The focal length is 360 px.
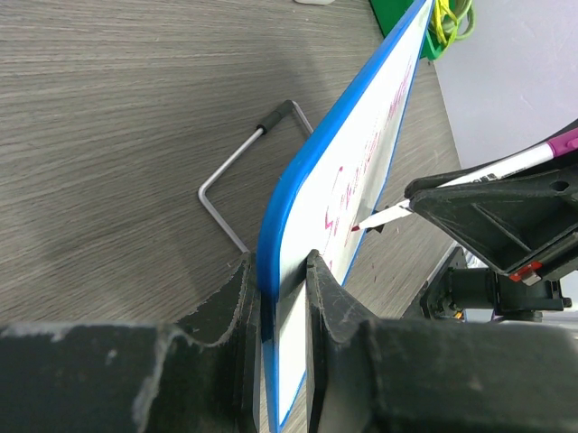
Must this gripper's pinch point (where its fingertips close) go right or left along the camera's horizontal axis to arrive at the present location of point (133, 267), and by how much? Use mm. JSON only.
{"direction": "left", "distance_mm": 91}

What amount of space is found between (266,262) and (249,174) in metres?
0.197

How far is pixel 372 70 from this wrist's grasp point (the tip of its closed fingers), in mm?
90

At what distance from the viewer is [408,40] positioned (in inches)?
8.39

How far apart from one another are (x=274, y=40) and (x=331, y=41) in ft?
0.364

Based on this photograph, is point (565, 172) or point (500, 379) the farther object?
point (565, 172)

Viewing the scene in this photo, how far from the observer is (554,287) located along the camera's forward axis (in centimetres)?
45.0

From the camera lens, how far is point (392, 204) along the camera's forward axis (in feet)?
1.569

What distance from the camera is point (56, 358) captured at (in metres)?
0.032

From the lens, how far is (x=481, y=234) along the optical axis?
0.758 ft

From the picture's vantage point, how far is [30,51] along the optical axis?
189 mm

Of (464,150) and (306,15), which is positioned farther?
(464,150)

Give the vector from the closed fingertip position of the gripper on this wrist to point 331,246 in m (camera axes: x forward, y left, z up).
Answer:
(0.043, -0.026, 0.003)

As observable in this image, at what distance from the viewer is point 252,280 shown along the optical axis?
4.56 inches

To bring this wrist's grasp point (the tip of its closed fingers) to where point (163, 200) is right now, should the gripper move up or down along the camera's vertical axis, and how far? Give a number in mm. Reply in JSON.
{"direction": "up", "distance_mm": 30}

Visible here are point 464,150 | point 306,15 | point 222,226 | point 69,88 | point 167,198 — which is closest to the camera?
point 69,88

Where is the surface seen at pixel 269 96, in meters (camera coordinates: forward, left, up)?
(0.325, 0.019, 0.112)

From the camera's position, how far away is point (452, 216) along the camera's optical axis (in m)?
0.227

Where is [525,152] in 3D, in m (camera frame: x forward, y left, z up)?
(0.211, -0.142, 0.040)

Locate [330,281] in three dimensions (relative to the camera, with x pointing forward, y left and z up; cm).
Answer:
(10.9, -1.2, -1.9)

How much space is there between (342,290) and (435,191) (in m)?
0.145

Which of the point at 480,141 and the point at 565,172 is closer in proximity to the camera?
the point at 565,172

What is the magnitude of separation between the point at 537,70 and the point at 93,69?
72.2 centimetres

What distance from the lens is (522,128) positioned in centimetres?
67.1

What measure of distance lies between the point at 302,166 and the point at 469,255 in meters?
0.636

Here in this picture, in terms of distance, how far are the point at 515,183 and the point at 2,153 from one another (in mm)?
279

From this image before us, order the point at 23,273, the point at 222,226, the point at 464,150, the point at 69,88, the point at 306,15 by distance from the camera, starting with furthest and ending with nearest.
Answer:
the point at 464,150 > the point at 306,15 > the point at 222,226 > the point at 69,88 > the point at 23,273
